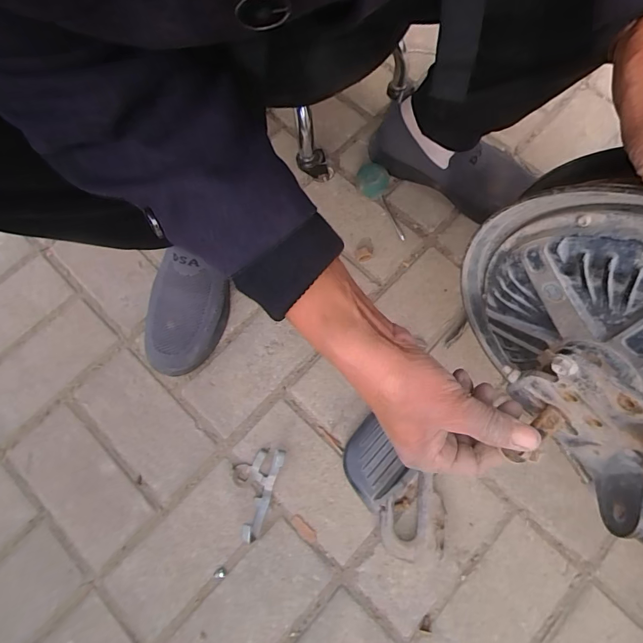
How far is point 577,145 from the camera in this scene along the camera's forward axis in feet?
2.08

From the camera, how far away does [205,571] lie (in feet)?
1.48

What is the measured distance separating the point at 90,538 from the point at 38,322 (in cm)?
28.8

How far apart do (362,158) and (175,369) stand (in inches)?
16.77

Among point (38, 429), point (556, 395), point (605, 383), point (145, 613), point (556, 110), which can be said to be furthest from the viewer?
point (556, 110)

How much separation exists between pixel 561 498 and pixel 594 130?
1.847 feet

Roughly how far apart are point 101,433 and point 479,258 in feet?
1.62

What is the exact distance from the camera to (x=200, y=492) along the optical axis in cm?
47.7

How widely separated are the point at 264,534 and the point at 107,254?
42.9 cm

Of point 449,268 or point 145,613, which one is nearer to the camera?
point 145,613

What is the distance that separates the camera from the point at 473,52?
315mm

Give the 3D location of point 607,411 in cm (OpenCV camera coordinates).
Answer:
(16.4, 5.1, 22.7)

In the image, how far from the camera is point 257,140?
265mm

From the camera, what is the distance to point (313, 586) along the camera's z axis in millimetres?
447

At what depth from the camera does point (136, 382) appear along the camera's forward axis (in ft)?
1.72

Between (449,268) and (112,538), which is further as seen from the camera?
(449,268)

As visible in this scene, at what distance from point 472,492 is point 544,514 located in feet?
0.28

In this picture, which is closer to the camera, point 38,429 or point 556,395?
point 556,395

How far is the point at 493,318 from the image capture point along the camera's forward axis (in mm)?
353

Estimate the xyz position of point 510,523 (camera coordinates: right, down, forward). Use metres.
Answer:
(0.225, 0.241, 0.473)

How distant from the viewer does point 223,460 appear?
488 mm

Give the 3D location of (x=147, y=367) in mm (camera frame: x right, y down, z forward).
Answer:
(-229, 60, 523)

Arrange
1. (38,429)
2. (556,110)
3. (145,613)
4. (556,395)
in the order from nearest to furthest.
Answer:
(556,395) < (145,613) < (38,429) < (556,110)
